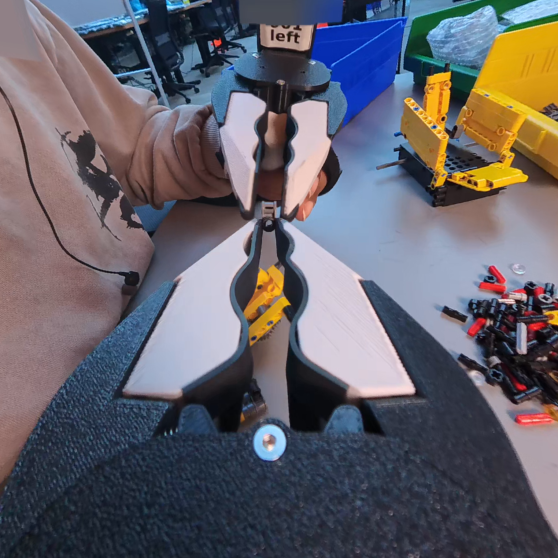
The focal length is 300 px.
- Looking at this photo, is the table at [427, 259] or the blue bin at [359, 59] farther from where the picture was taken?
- Comparing the blue bin at [359, 59] and the table at [427, 259], the more distant object is the blue bin.
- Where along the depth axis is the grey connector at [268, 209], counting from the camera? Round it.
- The photo places the grey connector at [268, 209] at a depth of 14 cm.
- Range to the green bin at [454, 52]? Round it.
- The estimated depth of the green bin at [454, 52] from the camera is 41 cm.
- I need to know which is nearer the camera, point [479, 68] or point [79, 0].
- Checking point [479, 68] against point [79, 0], the one with less depth is point [479, 68].
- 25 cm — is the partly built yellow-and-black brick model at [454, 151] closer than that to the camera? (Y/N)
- N
